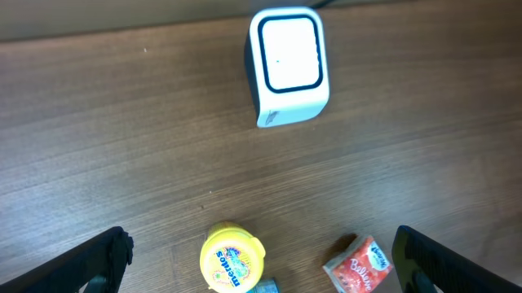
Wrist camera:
What tool-frame translation puts the tip on the yellow container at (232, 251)? About 24 mm left, 107 mm down and 92 mm forward.
fingertips—the red packet distance? 270 mm from the fingertips.
